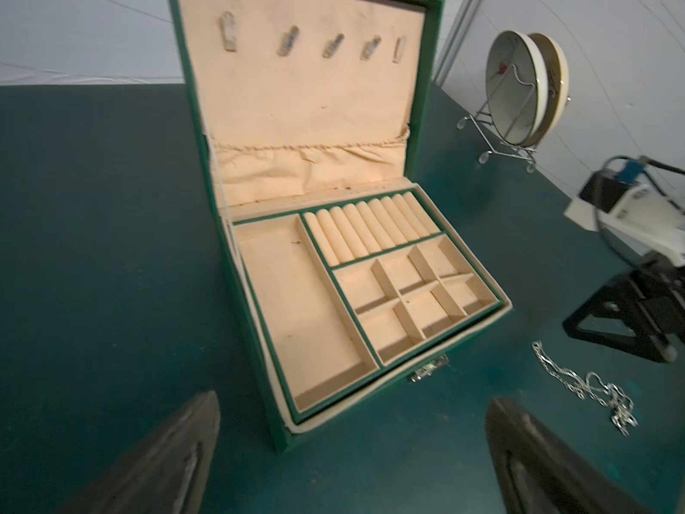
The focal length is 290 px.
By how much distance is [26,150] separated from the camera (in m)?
0.304

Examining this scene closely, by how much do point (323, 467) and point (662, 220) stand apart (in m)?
0.327

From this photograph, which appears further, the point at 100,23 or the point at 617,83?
the point at 617,83

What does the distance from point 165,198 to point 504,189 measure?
0.523 meters

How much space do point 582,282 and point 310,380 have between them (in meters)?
0.438

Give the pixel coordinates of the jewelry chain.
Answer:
(583, 383)

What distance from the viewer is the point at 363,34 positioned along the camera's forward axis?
249 millimetres

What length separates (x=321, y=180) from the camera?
292 millimetres

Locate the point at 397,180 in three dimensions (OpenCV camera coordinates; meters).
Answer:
(0.066, -0.086, 0.339)

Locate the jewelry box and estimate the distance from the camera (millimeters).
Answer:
(275,401), 181 millimeters

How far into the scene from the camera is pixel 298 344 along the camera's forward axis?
0.697ft

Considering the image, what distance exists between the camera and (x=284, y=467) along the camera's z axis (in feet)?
0.684

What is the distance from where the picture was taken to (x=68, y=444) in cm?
18.9

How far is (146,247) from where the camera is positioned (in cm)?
27.6

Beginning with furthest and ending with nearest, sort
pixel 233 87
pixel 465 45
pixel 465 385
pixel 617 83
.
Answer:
pixel 465 45
pixel 617 83
pixel 465 385
pixel 233 87

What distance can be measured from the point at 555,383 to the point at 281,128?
0.369 metres

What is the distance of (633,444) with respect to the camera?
285mm

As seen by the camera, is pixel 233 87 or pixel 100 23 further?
pixel 100 23

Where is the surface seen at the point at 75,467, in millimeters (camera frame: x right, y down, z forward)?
(-162, 120, 184)
